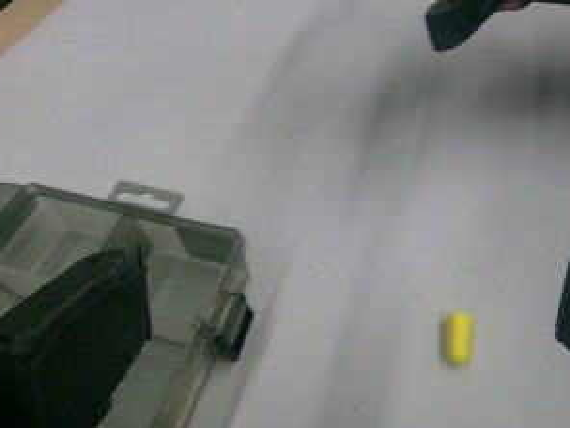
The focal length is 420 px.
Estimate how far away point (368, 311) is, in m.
0.23
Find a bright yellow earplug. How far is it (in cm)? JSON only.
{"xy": [459, 321], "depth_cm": 20.9}
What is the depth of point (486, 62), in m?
0.35
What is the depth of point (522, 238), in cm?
25.0
